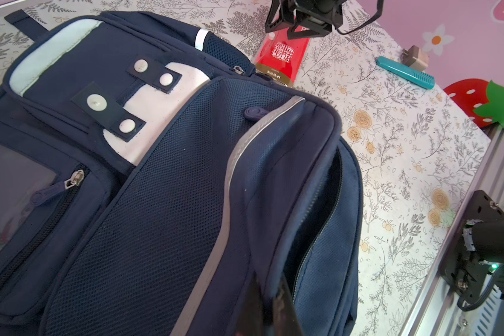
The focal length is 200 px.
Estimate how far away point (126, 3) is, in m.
0.338
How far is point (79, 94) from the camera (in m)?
0.194
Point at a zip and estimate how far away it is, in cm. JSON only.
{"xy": [78, 175], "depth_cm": 17.9}
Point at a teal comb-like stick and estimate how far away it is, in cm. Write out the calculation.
Location: (411, 75)
Endpoints: (376, 59), (434, 84)
Size in pixels = sqrt((434 - 376)**2 + (84 - 59)**2) = 63 px
True size ~ 14.0 cm
Depth = focal length * true size / size in pixels = 200 * 14.0 / 63 = 44.4 cm
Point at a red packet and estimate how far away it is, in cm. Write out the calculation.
Location: (277, 60)
Endpoints: (261, 46), (300, 63)
Size in pixels = sqrt((300 - 261)**2 + (63 - 46)**2) = 43 px
True size ~ 7.9 cm
Depth = focal length * true size / size in pixels = 200 * 7.9 / 43 = 36.7 cm
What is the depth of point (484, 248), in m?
0.323
